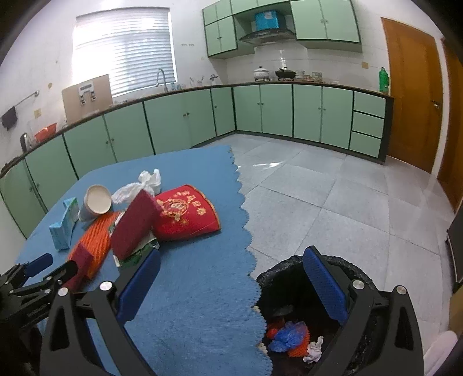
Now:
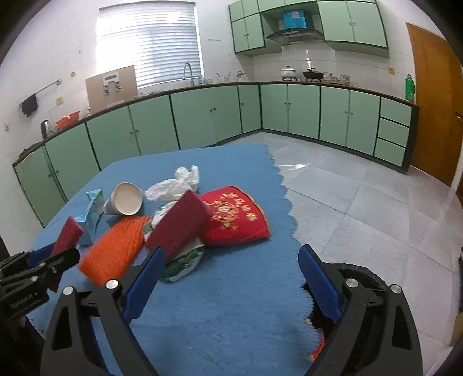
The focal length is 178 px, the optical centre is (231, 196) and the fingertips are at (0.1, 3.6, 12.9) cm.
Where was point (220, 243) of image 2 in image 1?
[172, 237]
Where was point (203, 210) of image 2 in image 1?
[153, 207]
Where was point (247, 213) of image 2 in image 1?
[197, 207]
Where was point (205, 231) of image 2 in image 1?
[157, 226]
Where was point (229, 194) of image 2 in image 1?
[182, 192]
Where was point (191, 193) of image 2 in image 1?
[144, 192]
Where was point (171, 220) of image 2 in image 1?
[128, 218]
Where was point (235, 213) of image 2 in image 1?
[185, 208]
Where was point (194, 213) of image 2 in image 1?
[146, 210]
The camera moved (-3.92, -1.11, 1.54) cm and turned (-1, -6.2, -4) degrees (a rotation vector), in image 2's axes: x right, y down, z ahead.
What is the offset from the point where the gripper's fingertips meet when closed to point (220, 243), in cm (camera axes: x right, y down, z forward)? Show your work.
In image 1: (172, 237)
Lens distortion: too large to triangulate
Depth by eye ≈ 19.6 cm
Right of the camera = (x - centre x) * depth / focal length = (220 - 231) * 19.6 / 178 = -1.2 cm
Down from the camera = (y - centre y) * depth / focal length = (243 - 196) * 19.6 / 178 = 5.2 cm
Offset = (right, down, depth) - fingertips = (-1.2, 5.2, 19.6) - (0.1, 3.6, 12.9) = (-1.3, 1.6, 6.7) cm
If I closed now, would that point be between the fingertips? no
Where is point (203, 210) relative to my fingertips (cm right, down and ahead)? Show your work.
In image 1: (153, 207)
Lens distortion: too large to triangulate
Depth by eye ≈ 17.3 cm
Right of the camera = (x - centre x) * depth / focal length = (203 - 231) * 17.3 / 178 = -2.7 cm
Down from the camera = (y - centre y) * depth / focal length = (210 - 196) * 17.3 / 178 = 1.4 cm
Offset = (right, down, depth) - fingertips = (-2.7, 1.4, 17.3) - (0.1, 3.6, 12.9) = (-2.8, -2.2, 4.4) cm
If I closed now, would that point be between the fingertips? no
